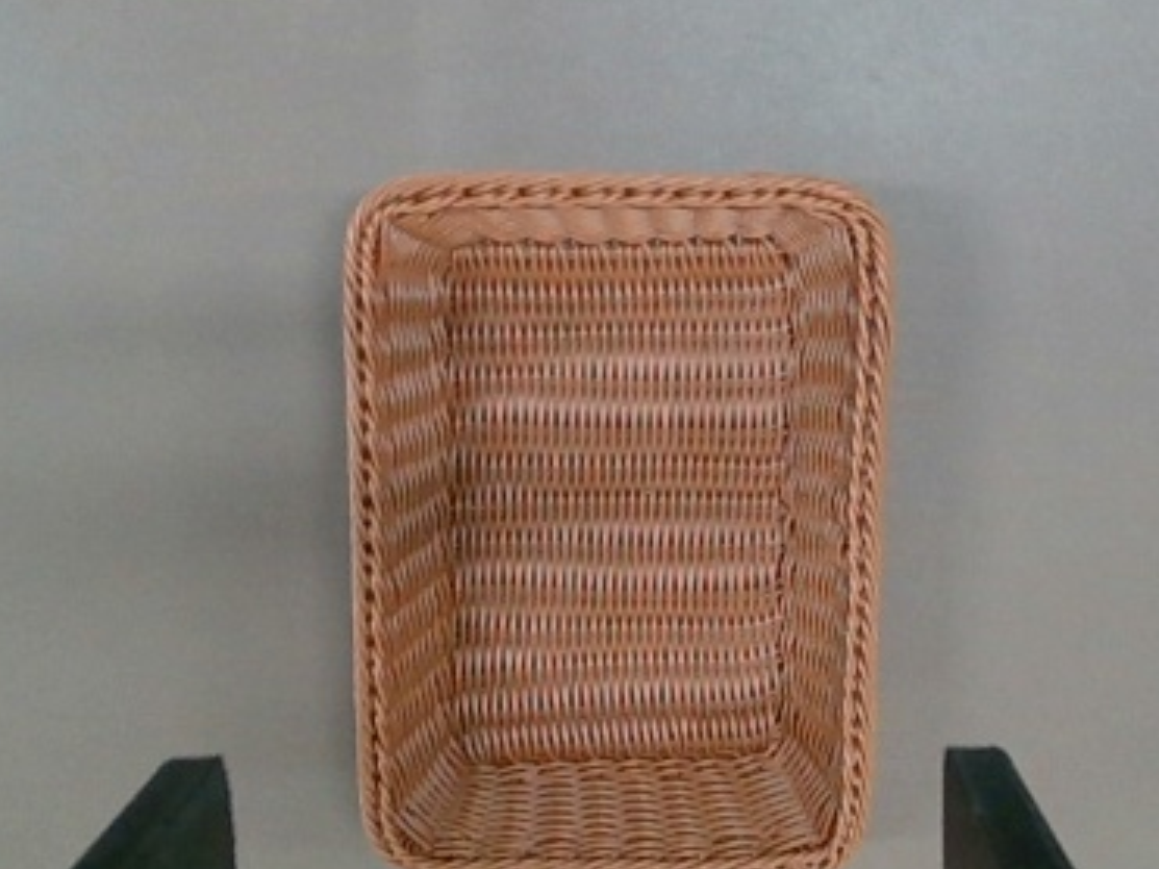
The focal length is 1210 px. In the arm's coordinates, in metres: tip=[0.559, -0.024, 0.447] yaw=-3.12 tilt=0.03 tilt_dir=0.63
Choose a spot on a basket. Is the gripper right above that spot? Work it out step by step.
Basket: pixel (616, 376)
Where the gripper would land: (661, 335)
Gap right in the image ≈ -0.022 m
Gap up in the image ≈ -0.021 m
Image right, in the arm's axes = (cos(yaw), sin(yaw)) = (cos(-3.12), sin(-3.12)) = (-1.000, -0.022)
Image up, in the arm's axes = (-sin(yaw), cos(yaw)) = (0.022, -1.000)
Move = gap right * image right + gap up * image up = -0.022 * (-1.000, -0.022) + (-0.021) * (0.022, -1.000) = (0.022, 0.021) m
Goal = tip + move = (0.559, -0.024) + (0.022, 0.021) = (0.581, -0.003) m
Length of the move = sqrt(0.022^2 + 0.021^2) = 0.030 m
Lined up (within 0.02 m)? 0.030 >= 0.02, so no
